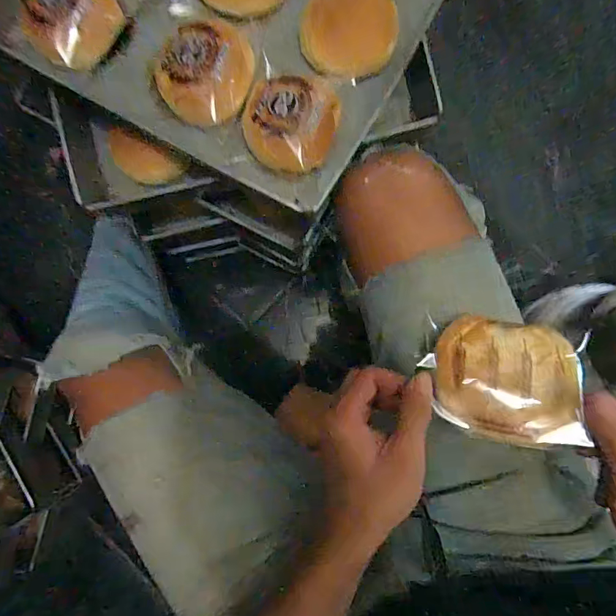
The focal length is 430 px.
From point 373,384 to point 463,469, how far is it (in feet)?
0.455

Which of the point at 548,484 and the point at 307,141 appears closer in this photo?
the point at 548,484

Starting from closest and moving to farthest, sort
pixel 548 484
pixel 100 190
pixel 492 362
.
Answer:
pixel 492 362, pixel 548 484, pixel 100 190

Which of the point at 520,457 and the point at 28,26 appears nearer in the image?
the point at 520,457

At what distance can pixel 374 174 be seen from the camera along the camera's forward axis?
1.384 feet

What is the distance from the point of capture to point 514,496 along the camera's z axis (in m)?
0.365

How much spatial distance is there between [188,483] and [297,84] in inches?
16.28

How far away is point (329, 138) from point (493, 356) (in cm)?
27.3

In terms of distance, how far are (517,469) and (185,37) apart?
0.515 m

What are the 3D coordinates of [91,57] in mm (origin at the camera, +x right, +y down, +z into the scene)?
(-232, -268, 456)

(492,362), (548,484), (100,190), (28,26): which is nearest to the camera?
(492,362)

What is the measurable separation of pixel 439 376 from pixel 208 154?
0.332 meters

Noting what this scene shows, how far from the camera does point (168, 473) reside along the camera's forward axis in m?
0.430

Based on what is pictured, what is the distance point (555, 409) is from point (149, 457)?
0.370m

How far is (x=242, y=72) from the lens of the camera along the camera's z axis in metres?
0.445

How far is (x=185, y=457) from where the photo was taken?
439 millimetres

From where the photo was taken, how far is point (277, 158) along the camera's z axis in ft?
1.431

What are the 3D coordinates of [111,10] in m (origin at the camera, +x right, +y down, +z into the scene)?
(-0.209, -0.317, 0.452)

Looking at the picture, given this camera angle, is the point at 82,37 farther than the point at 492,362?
Yes

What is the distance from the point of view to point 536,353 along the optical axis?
1.053 feet

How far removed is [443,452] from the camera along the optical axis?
1.295 feet

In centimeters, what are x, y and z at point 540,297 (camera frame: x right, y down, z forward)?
(42.9, -2.0, 78.3)

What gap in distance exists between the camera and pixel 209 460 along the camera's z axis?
17.33 inches
